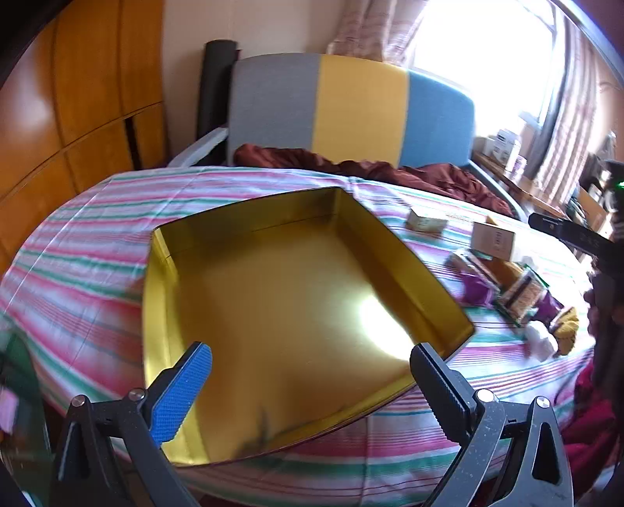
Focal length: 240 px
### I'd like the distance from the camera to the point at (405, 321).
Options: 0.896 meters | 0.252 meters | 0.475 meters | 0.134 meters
0.252 meters

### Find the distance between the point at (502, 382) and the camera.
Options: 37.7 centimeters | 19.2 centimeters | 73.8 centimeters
19.2 centimeters

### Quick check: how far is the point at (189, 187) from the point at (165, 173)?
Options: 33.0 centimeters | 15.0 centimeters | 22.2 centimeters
15.0 centimeters

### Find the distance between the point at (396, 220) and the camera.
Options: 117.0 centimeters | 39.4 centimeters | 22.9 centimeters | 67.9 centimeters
39.4 centimeters

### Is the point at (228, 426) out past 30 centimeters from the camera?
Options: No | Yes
No

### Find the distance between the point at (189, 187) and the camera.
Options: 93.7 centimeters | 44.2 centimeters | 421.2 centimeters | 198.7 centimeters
44.2 centimeters

